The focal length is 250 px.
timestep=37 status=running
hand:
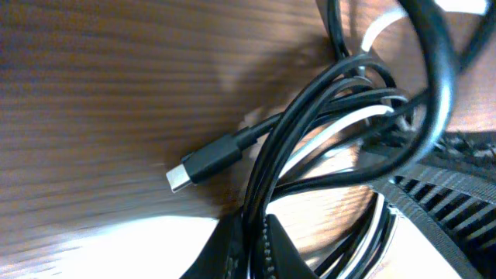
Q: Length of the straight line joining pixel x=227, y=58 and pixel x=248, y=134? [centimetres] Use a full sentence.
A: A straight line from pixel x=227, y=58 to pixel x=248, y=134 would be 2.6 cm long.
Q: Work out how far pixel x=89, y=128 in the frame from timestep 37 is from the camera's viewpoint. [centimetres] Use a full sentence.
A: The distance between the lens and pixel x=89, y=128 in the frame from timestep 37 is 7.0 cm.
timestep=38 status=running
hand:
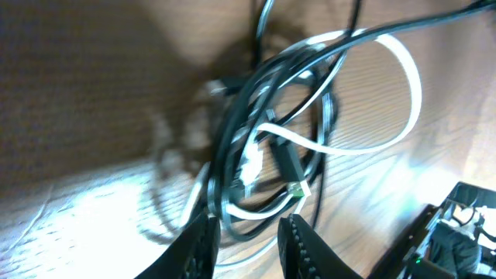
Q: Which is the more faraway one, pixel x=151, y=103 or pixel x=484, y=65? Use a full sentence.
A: Of the two, pixel x=151, y=103 and pixel x=484, y=65, the farther is pixel x=484, y=65.
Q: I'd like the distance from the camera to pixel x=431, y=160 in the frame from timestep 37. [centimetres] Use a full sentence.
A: The depth of pixel x=431, y=160 in the frame from timestep 37 is 8.5 cm.
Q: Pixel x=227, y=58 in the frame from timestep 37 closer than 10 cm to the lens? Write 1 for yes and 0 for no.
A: 1
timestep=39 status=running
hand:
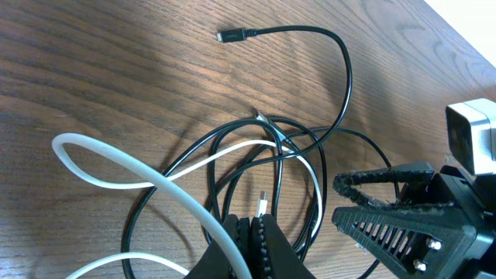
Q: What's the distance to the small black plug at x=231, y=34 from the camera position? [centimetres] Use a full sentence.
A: Looking through the camera, the small black plug at x=231, y=34 is about 22.9 cm away.
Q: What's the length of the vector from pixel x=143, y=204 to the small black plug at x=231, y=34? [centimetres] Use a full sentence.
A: The distance from pixel x=143, y=204 to the small black plug at x=231, y=34 is 16.1 cm.
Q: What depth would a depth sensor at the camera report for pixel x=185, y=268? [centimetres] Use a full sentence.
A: From the viewpoint of this photo, pixel x=185, y=268 is 18.7 cm away.
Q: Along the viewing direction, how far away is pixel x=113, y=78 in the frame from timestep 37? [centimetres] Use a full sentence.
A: The estimated depth of pixel x=113, y=78 in the frame from timestep 37 from the camera is 6.8 cm.
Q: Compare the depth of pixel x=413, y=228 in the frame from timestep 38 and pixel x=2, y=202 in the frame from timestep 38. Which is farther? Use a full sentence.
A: Given pixel x=413, y=228 in the frame from timestep 38 and pixel x=2, y=202 in the frame from timestep 38, the farther one from the lens is pixel x=413, y=228 in the frame from timestep 38.
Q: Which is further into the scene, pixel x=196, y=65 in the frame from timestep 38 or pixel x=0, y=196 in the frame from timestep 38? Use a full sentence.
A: Of pixel x=196, y=65 in the frame from timestep 38 and pixel x=0, y=196 in the frame from timestep 38, the more distant from the viewpoint is pixel x=196, y=65 in the frame from timestep 38.
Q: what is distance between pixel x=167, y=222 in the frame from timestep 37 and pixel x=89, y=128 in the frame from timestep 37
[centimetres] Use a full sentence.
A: The straight-line distance between pixel x=167, y=222 in the frame from timestep 37 and pixel x=89, y=128 in the frame from timestep 37 is 4.3 cm.
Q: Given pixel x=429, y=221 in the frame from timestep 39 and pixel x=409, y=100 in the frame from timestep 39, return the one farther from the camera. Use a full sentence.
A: Comparing pixel x=409, y=100 in the frame from timestep 39 and pixel x=429, y=221 in the frame from timestep 39, the more distant object is pixel x=409, y=100 in the frame from timestep 39.
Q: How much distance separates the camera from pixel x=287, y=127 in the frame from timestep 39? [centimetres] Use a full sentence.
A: Pixel x=287, y=127 in the frame from timestep 39 has a depth from the camera of 25.9 cm.
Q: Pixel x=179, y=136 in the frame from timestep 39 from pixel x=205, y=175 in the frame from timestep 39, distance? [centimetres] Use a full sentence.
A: The distance of pixel x=179, y=136 in the frame from timestep 39 from pixel x=205, y=175 in the frame from timestep 39 is about 3.7 cm.
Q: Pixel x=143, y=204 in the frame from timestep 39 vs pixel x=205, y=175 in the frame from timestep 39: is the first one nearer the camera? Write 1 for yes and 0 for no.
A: 1
